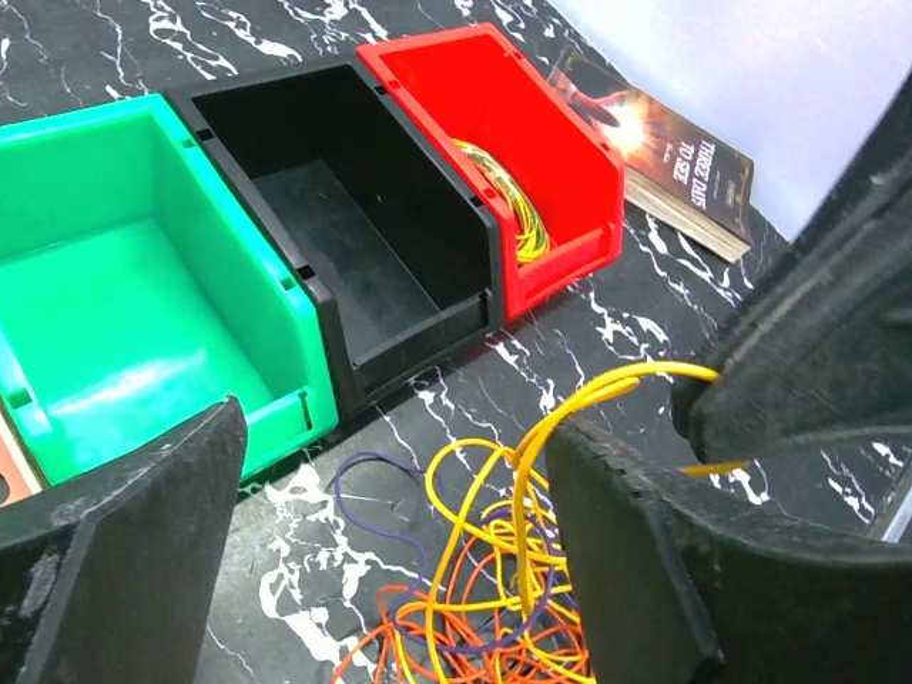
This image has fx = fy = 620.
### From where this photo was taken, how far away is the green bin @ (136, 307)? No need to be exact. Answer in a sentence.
The depth is 0.33 metres.

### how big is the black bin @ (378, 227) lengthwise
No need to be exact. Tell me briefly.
Best guess, 0.18 metres.

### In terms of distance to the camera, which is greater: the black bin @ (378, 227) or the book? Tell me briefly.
The book, I'd say.

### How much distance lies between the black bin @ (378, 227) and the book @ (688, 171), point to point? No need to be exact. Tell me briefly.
0.31 metres

